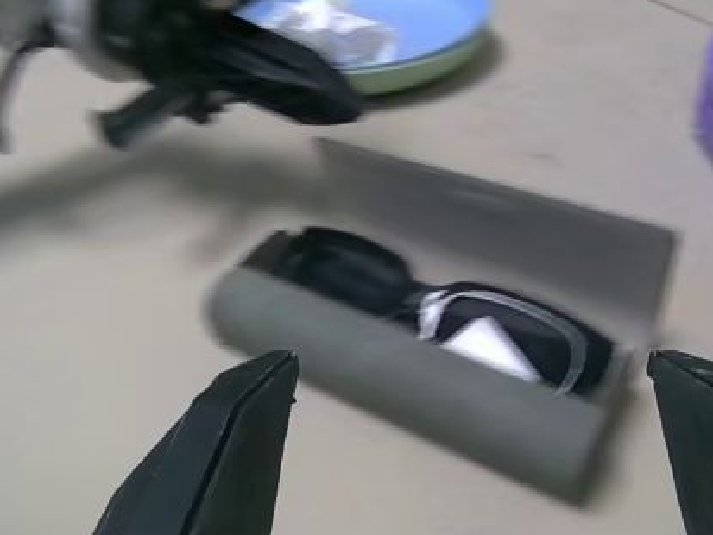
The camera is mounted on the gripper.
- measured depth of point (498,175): 35.8cm
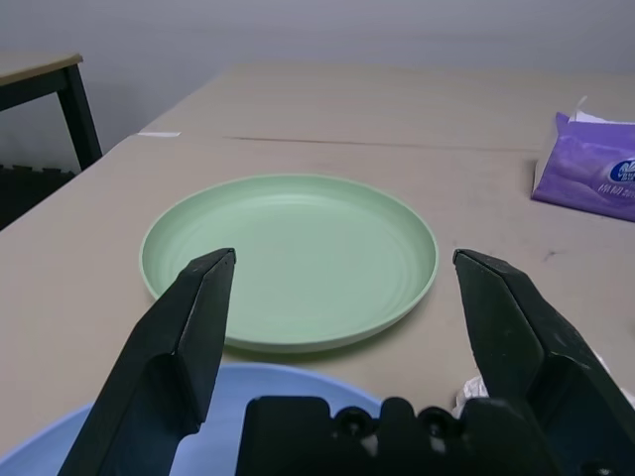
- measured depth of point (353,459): 5.6cm
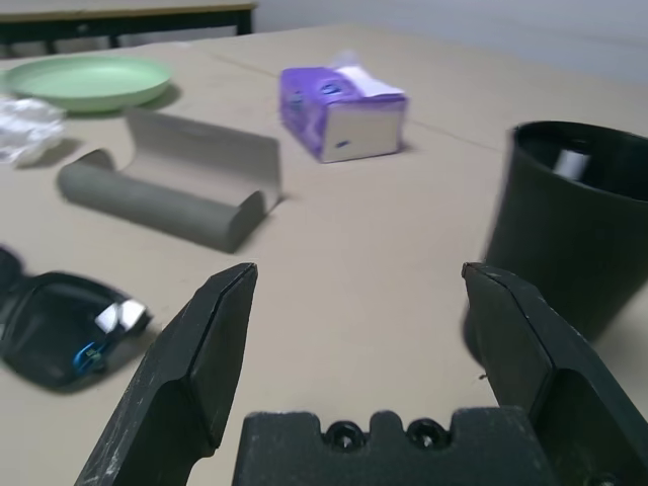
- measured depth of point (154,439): 7.0cm
